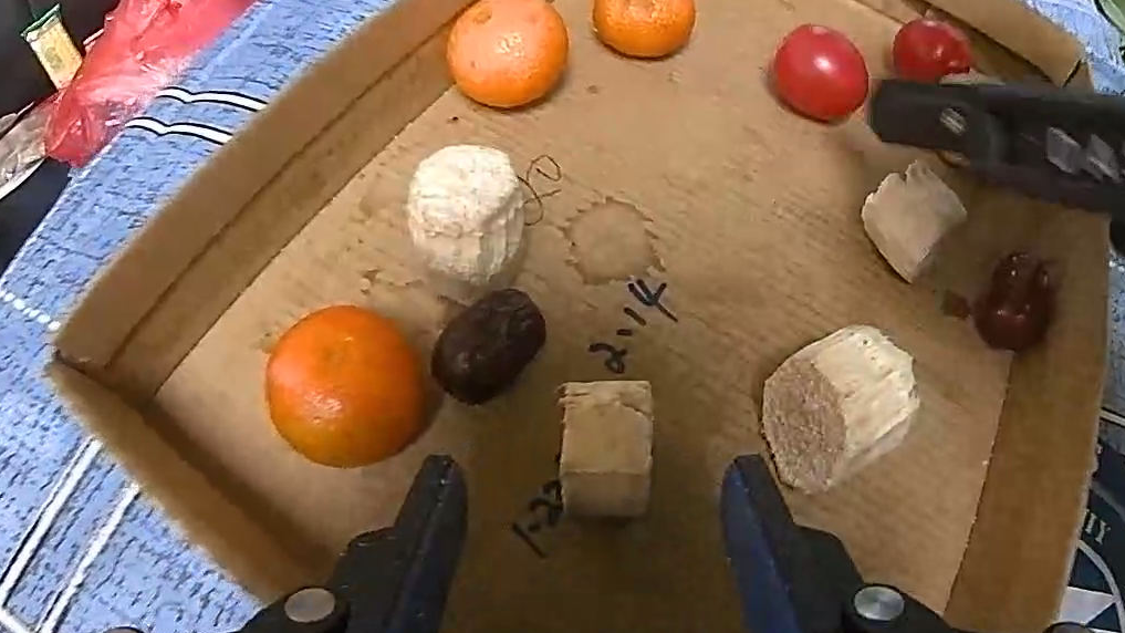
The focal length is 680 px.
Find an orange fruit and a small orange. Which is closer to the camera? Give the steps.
Orange fruit: at (343, 375), depth ≈ 12.3 cm
Small orange: at (509, 40), depth ≈ 17.7 cm
Compare the depths: 12.3 < 17.7
Closer to the camera: orange fruit
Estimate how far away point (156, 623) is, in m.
0.111
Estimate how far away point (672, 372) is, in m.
0.160
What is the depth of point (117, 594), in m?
0.111
